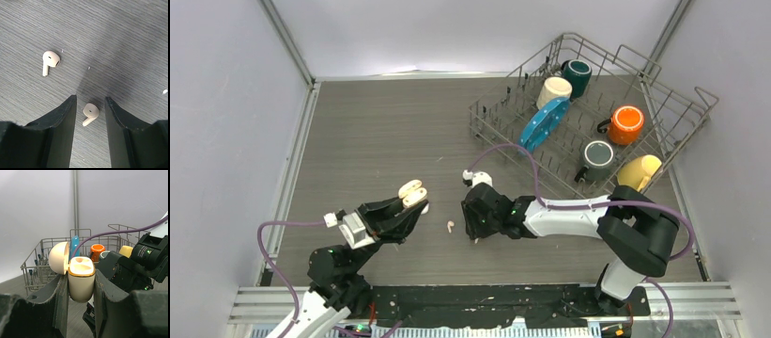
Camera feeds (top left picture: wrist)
Of the dark grey wood-grain tabletop at (148, 42) and the tiny peach-beige stemmed plastic earbud at (90, 112), the more remote from the camera is the tiny peach-beige stemmed plastic earbud.
Looking at the spot at pixel (4, 111) and the spot at pixel (97, 36), the camera sits closer to the spot at pixel (97, 36).
From the lens, the spot at pixel (58, 61) is about 14.9 centimetres away.
